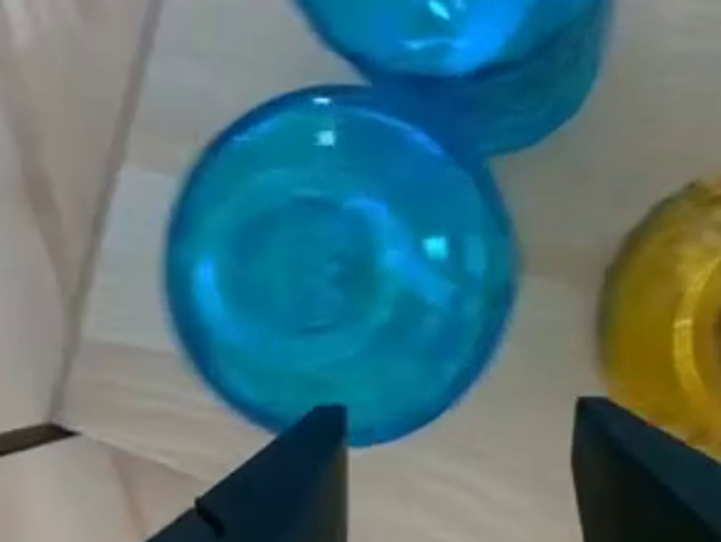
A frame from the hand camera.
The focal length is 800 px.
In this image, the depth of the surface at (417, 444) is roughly 228 millimetres.
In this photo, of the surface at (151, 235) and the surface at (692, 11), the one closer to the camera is the surface at (692, 11).
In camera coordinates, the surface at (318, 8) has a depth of 147 millimetres.
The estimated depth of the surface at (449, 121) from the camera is 162 millimetres.
